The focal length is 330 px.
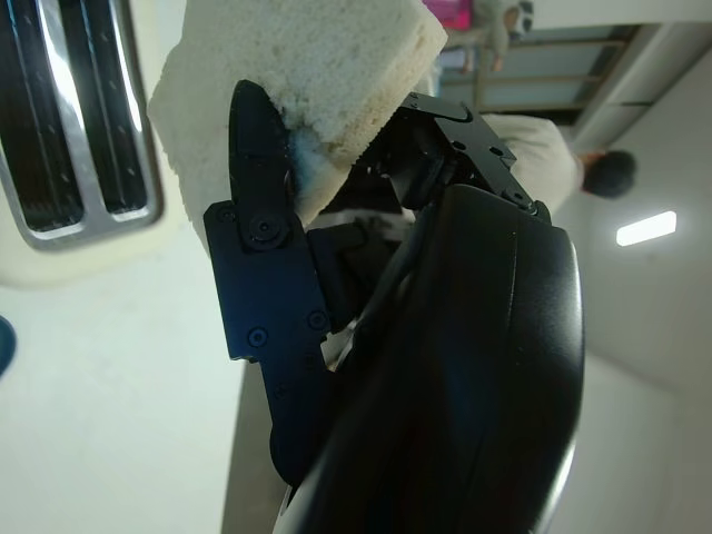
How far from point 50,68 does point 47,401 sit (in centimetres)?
31.6

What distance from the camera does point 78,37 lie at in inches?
7.08

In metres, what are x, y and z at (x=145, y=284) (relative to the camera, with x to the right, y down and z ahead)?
(-0.246, 0.029, 0.412)

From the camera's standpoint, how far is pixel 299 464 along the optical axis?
0.210ft

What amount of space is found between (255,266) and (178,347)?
1.544 feet

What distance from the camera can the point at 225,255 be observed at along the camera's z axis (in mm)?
74

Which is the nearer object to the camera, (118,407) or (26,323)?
(26,323)

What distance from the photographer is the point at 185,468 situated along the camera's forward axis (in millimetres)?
513

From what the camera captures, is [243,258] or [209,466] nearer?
[243,258]

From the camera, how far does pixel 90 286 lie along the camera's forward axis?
350 millimetres

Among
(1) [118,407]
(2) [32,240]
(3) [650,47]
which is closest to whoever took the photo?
(2) [32,240]

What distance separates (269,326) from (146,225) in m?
0.200

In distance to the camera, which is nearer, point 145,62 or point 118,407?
point 145,62

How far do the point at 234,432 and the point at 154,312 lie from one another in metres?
0.321

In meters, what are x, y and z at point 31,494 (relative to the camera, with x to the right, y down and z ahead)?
(-0.308, 0.230, 0.313)

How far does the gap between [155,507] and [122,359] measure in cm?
24.1

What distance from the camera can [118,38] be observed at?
19.3cm

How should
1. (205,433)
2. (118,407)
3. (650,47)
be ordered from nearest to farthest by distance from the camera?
(118,407)
(205,433)
(650,47)

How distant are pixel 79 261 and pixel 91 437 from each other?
0.302m

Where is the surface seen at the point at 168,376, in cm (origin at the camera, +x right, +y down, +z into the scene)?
(-24.4, 16.0, 46.3)

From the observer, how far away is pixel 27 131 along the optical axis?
0.545ft

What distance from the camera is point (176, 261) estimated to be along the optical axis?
0.452 meters

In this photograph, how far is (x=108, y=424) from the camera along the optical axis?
0.386 metres
